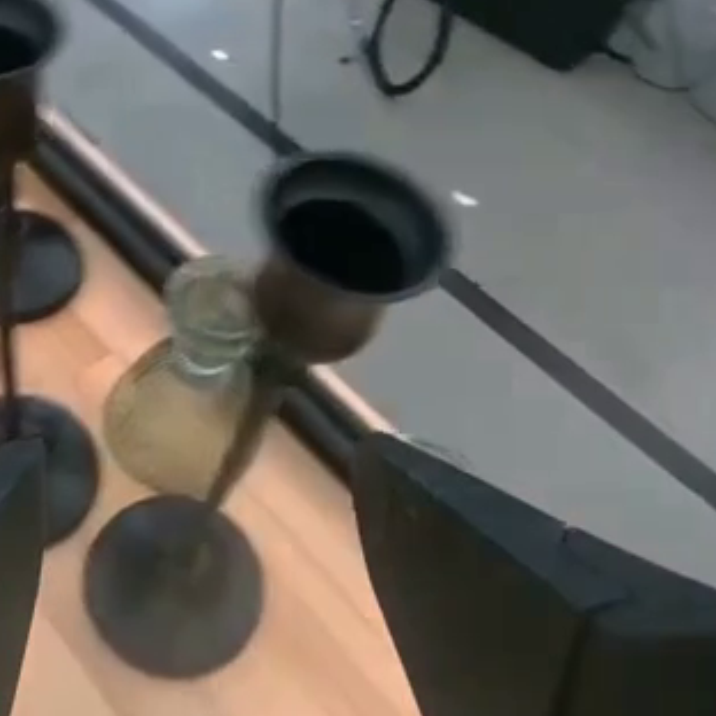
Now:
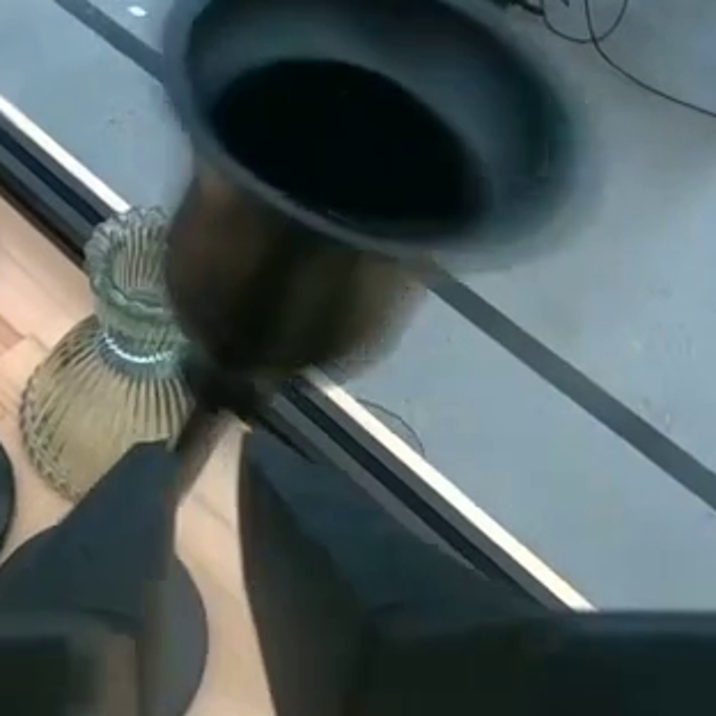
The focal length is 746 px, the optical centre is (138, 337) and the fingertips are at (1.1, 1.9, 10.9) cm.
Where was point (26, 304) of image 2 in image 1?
[113, 325]
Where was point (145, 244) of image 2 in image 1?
[212, 284]
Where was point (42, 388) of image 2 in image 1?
[125, 392]
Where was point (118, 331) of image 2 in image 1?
[189, 348]
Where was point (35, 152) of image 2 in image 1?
[122, 199]
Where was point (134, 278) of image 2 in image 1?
[202, 309]
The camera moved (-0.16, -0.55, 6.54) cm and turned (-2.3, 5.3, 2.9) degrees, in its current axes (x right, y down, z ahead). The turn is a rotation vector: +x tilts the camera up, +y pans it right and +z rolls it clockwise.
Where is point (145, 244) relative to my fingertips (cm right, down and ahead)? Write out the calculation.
Same point in image 1: (212, 284)
Lens distortion: small
Corrected for the turn = (212, 284) rotated by (2.3, -5.3, -2.9) degrees = (139, 252)
Shift in y = 252 - 244 = 8 px, too small to triangulate
Depth: about 19.7 cm
Right of the camera = (x - centre x) * depth / focal length = (145 - 138) * 19.7 / 746 = 0.2 cm
Down from the camera = (y - centre y) * depth / focal length = (244 - 337) * 19.7 / 746 = -2.5 cm
Offset = (right, down, depth) - fingertips = (0.2, -2.5, 19.7) - (1.1, 1.9, 10.9) = (-0.9, -4.4, 8.8) cm
Is that point where the fingertips would close? no
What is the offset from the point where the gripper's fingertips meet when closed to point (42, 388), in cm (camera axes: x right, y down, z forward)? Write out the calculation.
Same point in image 1: (125, 392)
Lens distortion: small
Corrected for the turn = (125, 392) rotated by (2.3, -5.3, -2.9) degrees = (58, 365)
Shift in y = 365 - 388 = -23 px
Pixels from centre = 365 - 337 = 28 px
Depth = (focal length * move down - pixels from centre * move ahead) / shift = (746 * (-0.55) - 28 * 6.54) / (-23) = (-410.3 - 183.12) / (-23) = -593.42 / (-23) = 25.8 cm
Right of the camera = (x - centre x) * depth / focal length = (42 - 138) * 25.8 / 746 = -3.3 cm
Down from the camera = (y - centre y) * depth / focal length = (388 - 337) * 25.8 / 746 = 1.8 cm
Offset = (right, down, depth) - fingertips = (-3.3, 1.8, 25.8) - (1.1, 1.9, 10.9) = (-4.4, -0.1, 14.9) cm
Is that point where the fingertips would close? no
